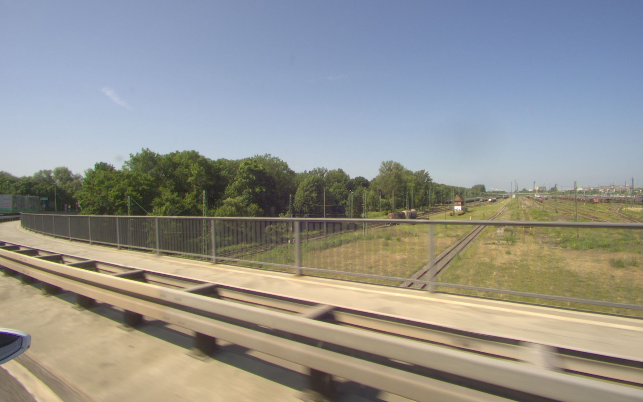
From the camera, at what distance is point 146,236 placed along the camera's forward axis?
8.96m

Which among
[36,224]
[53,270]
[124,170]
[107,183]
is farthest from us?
[124,170]

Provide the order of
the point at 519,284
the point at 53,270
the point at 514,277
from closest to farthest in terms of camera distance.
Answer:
the point at 53,270 < the point at 519,284 < the point at 514,277

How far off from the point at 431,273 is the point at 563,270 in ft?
53.9

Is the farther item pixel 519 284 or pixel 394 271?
pixel 394 271

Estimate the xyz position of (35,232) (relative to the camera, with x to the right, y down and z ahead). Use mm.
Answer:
(-14937, 1271, 17142)

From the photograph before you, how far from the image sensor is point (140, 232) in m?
9.11

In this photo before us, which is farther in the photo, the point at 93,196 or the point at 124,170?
the point at 124,170

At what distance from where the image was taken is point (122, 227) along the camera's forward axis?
9.92 m

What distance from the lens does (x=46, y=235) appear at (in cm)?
1523

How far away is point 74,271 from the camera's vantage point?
3885 mm

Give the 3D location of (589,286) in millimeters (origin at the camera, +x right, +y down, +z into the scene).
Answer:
(28300, 8089, 34778)

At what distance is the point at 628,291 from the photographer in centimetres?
3270

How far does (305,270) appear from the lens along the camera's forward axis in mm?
45533

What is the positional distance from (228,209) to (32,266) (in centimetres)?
7027

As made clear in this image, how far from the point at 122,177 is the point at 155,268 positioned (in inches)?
3099

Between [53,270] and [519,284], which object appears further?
[519,284]

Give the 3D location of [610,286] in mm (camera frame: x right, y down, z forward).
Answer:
(30527, 8055, 34839)

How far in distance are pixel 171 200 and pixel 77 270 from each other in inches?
3083

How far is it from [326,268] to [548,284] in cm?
2624

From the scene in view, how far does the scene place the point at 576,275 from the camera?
129 ft

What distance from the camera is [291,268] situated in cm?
4684

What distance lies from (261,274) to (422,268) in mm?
22548
